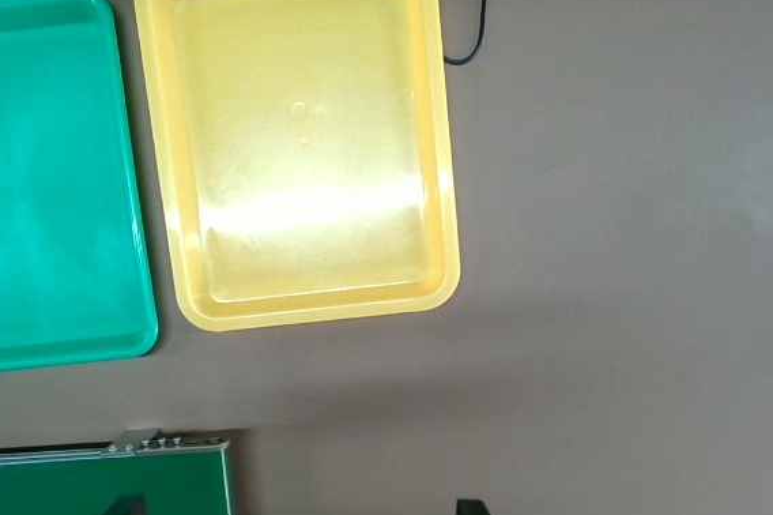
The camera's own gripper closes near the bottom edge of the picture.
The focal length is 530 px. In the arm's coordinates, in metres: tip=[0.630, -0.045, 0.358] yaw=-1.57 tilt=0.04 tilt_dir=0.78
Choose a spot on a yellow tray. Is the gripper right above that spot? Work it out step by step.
Yellow tray: pixel (300, 100)
Where the gripper would land: (335, 347)
Gap right in the image ≈ -0.031 m
Gap up in the image ≈ 0.235 m
Image right, in the arm's axes = (cos(yaw), sin(yaw)) = (cos(-1.57), sin(-1.57)) = (0.001, -1.000)
Image up, in the arm's axes = (-sin(yaw), cos(yaw)) = (1.000, 0.001)
Move = gap right × image right + gap up × image up = -0.031 × (0.001, -1.000) + 0.235 × (1.000, 0.001) = (0.235, 0.031) m
New position = tip + move = (0.630, -0.045) + (0.235, 0.031) = (0.865, -0.014) m
Distance to move = √(0.235² + 0.031²) = 0.237 m
Lined up (within 0.02 m)? 0.237 ≥ 0.02, so no
